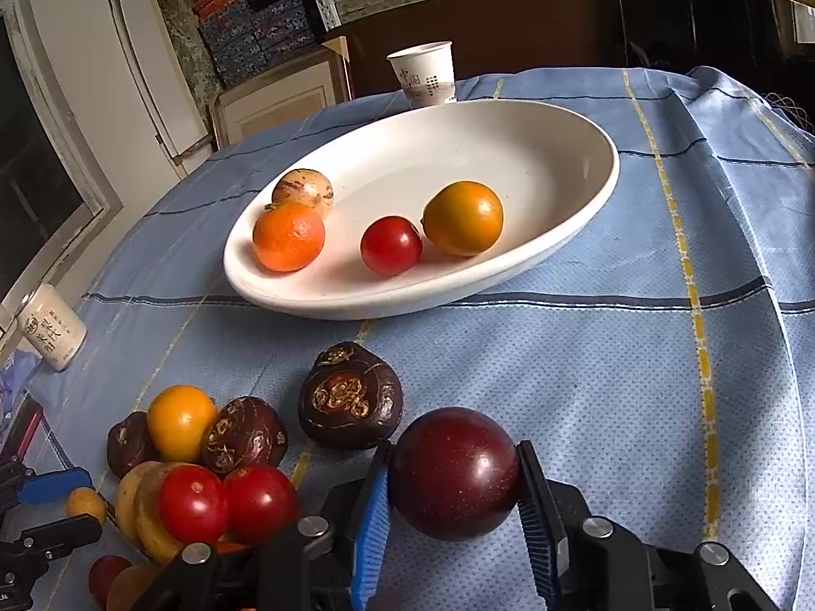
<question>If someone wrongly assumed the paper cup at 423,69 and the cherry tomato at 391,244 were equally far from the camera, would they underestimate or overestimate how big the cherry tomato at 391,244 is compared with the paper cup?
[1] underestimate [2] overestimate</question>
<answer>2</answer>
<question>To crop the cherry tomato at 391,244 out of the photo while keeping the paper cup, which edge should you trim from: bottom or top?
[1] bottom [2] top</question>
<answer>1</answer>
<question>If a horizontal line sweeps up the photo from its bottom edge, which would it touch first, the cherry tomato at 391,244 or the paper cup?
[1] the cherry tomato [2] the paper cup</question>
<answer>1</answer>
